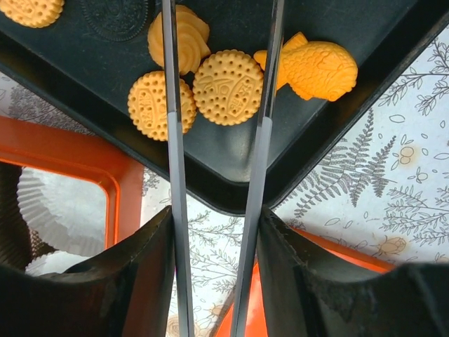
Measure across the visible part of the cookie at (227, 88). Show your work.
Real size ≈ 4.8 cm
Edge pixels: (227, 50), (227, 125)
Size in pixels = 125 - 50 = 75 px
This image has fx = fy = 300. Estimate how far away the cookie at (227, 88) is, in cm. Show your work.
Depth = focal length · real size / size in pixels = 300 · 4.8 / 75 = 19.2 cm
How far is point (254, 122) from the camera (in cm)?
21.9
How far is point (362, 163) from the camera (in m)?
0.223
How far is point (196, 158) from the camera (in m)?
0.236
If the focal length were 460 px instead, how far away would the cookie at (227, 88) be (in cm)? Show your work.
Depth = focal length · real size / size in pixels = 460 · 4.8 / 75 = 29.4 cm
